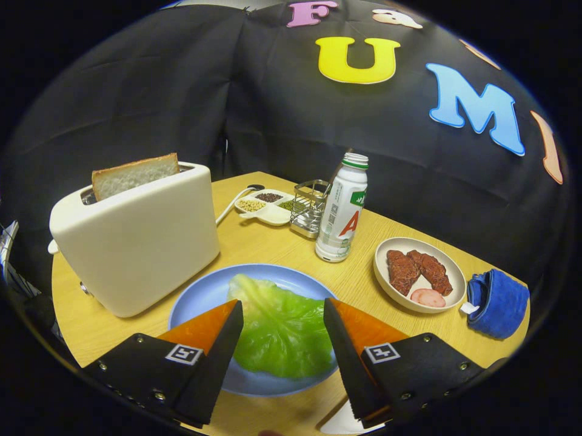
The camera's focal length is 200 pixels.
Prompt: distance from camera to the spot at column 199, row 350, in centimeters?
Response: about 6.2 centimeters

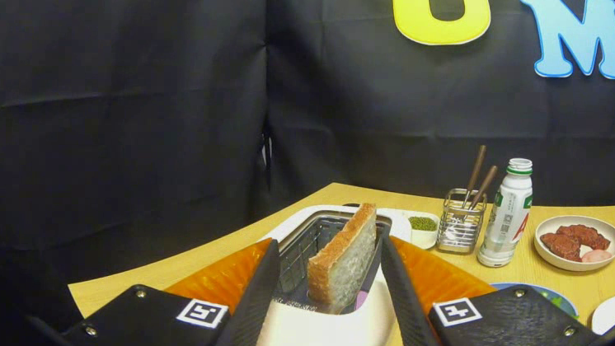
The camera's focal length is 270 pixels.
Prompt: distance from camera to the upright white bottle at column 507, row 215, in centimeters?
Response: about 32.0 centimeters

